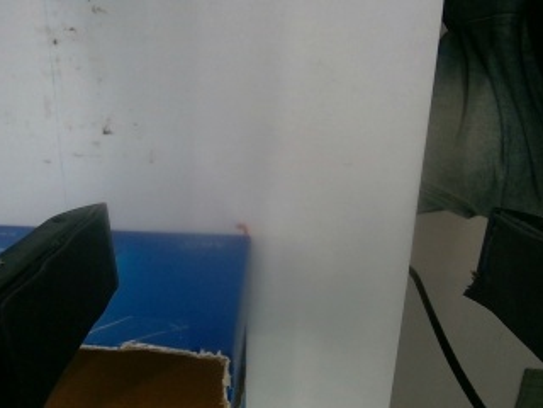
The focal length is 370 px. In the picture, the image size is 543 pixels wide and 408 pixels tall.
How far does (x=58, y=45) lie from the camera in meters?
0.279

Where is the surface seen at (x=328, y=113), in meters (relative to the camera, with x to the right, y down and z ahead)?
(0.045, -0.072, 0.294)

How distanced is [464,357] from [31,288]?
127.4cm

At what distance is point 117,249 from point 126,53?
15.0cm

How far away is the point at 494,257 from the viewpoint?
8.8 centimetres

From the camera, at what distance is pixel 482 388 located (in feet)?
3.668

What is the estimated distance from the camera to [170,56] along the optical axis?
28.2 cm

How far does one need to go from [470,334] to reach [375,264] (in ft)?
3.117

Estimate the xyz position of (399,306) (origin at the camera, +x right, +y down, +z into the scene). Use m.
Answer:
(0.115, 0.092, 0.334)

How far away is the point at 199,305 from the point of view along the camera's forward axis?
0.196 m

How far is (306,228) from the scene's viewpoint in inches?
12.42

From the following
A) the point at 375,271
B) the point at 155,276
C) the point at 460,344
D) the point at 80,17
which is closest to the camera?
the point at 155,276

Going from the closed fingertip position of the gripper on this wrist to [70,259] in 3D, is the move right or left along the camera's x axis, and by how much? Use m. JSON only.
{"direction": "left", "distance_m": 0.046}

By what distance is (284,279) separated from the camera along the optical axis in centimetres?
32.6

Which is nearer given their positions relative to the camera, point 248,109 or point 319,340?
point 248,109

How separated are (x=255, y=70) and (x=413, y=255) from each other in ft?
2.792

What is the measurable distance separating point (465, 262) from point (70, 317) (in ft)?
3.657

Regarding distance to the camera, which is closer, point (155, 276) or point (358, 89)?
point (155, 276)

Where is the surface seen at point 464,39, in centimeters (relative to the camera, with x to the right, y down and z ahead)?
(21.4, -18.2, 41.5)

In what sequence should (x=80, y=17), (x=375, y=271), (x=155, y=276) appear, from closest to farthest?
1. (x=155, y=276)
2. (x=80, y=17)
3. (x=375, y=271)

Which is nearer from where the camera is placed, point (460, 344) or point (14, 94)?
point (14, 94)

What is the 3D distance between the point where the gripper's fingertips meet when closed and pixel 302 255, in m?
0.212

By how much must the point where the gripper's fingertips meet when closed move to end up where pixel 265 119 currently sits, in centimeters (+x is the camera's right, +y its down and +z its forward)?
(-1.0, -7.5, 18.0)

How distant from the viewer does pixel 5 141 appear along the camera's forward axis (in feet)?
0.970

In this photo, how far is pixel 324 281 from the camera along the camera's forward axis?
0.327 m

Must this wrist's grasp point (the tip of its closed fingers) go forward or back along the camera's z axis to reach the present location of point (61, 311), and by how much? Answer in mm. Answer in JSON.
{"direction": "back", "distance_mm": 44}

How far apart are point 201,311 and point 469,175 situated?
342 millimetres
